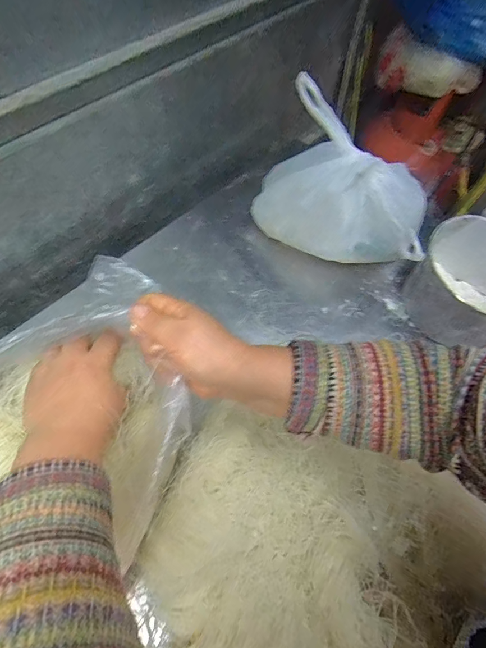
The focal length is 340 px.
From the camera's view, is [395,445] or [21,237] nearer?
[395,445]

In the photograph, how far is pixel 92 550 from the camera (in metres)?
0.213

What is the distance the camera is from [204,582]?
0.321 m

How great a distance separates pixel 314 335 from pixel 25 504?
0.419 metres

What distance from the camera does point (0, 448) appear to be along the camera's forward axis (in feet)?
1.065

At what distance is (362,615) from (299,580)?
62 mm

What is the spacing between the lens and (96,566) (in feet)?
0.675

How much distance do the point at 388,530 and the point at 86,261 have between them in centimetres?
60.2

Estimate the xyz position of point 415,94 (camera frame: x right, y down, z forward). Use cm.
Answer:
(41.6, -55.6, 82.8)

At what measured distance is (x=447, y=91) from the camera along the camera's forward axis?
804 mm

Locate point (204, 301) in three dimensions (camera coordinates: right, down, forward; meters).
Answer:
(-0.062, -0.036, 0.556)

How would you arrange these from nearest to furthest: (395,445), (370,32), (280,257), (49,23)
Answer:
(395,445) < (49,23) < (280,257) < (370,32)

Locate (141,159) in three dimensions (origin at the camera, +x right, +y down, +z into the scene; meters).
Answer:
(-0.172, -0.278, 0.579)

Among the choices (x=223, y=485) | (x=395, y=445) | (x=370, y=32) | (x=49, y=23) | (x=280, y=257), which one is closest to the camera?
(x=395, y=445)

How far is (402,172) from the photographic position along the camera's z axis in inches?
21.02

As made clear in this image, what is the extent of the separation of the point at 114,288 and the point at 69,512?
0.182 meters

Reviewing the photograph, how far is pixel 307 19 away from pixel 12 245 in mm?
752

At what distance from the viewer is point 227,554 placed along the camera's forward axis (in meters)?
0.326

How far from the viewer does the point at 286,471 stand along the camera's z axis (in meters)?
0.372

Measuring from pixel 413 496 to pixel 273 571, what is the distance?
0.176 meters

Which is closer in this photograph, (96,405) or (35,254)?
(96,405)

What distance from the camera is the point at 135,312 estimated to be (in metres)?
0.288

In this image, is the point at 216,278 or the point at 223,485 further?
the point at 216,278
